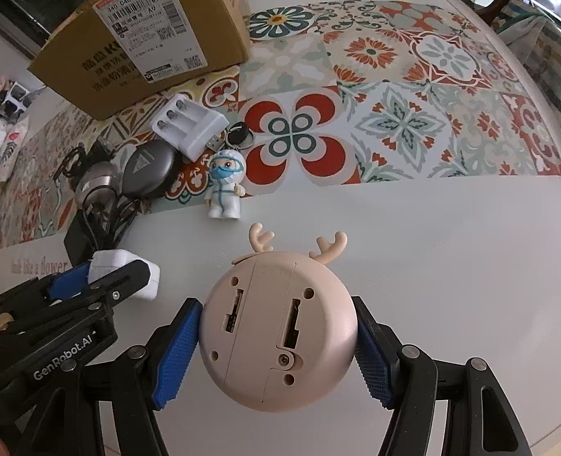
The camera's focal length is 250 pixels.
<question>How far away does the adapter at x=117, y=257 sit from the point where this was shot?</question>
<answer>139 millimetres</answer>
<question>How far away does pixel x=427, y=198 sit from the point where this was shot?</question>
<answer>157 millimetres</answer>
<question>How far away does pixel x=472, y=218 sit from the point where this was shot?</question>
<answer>146 millimetres</answer>
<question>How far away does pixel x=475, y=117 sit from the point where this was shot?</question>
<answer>162 millimetres</answer>
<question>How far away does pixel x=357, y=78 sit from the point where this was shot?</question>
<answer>193 millimetres</answer>
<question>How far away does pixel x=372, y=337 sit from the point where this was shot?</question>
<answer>83 millimetres</answer>
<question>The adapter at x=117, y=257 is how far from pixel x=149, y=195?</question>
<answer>70 millimetres</answer>
